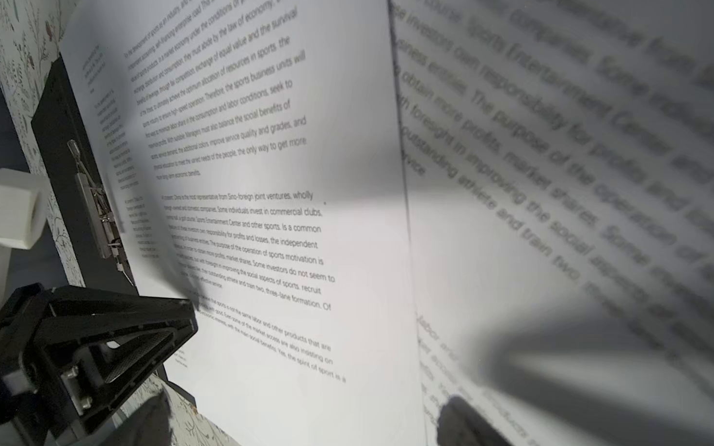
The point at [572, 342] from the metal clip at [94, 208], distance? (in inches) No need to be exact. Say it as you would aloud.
fifteen inches
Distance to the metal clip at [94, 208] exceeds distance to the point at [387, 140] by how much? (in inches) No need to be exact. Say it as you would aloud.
eight inches
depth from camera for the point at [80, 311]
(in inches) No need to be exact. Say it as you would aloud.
seven inches
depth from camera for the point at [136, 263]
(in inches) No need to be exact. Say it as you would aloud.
eleven inches
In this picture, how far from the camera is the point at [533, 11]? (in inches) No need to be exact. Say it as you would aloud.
three inches
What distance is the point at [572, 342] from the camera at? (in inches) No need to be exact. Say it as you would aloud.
four inches
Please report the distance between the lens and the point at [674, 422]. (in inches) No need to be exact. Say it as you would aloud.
three inches
